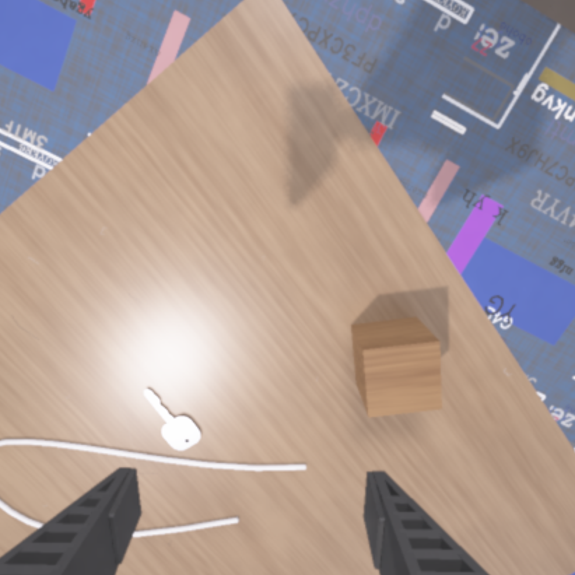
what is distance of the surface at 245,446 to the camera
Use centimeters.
About 31.9 cm

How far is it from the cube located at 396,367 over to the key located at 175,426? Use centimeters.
About 16.4 cm

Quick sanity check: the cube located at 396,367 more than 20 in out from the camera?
No

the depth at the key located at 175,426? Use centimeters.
About 31.0 cm

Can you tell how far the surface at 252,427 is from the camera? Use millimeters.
About 315 mm

